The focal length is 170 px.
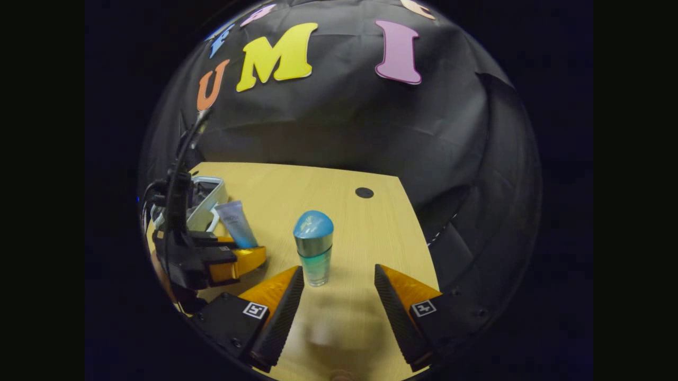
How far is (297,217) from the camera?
15.65 inches

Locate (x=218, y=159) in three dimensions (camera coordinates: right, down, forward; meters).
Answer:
(-0.643, -0.201, 0.680)

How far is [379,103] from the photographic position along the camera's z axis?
1.539 ft

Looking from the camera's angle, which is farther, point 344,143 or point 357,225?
point 344,143

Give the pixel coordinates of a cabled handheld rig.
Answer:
(180, 233)

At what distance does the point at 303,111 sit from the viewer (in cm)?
50.4

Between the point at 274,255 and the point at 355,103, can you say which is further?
the point at 355,103

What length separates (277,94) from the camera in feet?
1.54

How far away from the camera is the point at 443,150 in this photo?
53.6 centimetres

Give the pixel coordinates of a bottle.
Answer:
[314,248]

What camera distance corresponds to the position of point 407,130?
0.52 meters

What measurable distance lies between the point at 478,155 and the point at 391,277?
2.352 feet

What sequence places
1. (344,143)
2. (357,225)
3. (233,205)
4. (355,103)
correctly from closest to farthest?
1. (233,205)
2. (357,225)
3. (355,103)
4. (344,143)

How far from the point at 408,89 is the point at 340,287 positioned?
645 millimetres

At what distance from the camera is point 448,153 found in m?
0.54

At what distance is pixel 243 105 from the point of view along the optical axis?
500 mm

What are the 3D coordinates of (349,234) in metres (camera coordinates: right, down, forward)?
(0.017, 0.105, 0.364)

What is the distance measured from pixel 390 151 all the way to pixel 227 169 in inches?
26.78

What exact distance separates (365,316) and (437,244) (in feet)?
2.40

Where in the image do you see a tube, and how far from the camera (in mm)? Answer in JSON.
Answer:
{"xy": [236, 222], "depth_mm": 196}
